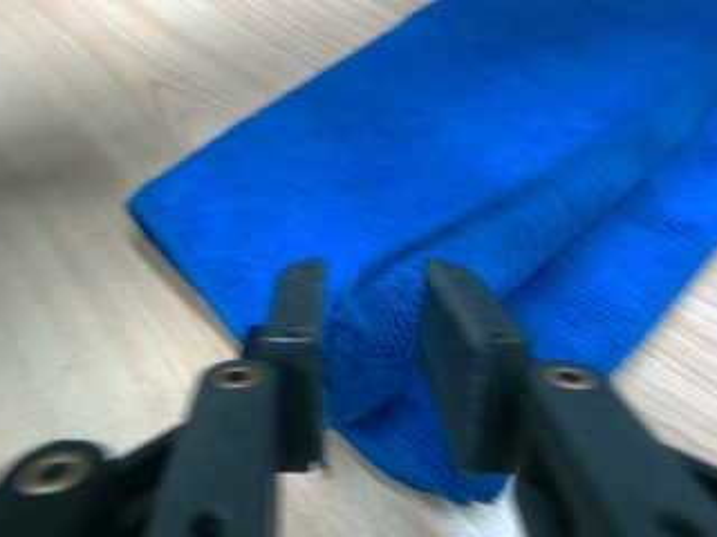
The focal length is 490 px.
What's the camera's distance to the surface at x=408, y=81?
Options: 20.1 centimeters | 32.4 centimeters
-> 20.1 centimeters
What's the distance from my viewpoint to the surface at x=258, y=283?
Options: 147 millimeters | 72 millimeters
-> 147 millimeters
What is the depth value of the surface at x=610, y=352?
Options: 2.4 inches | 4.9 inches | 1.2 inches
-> 4.9 inches
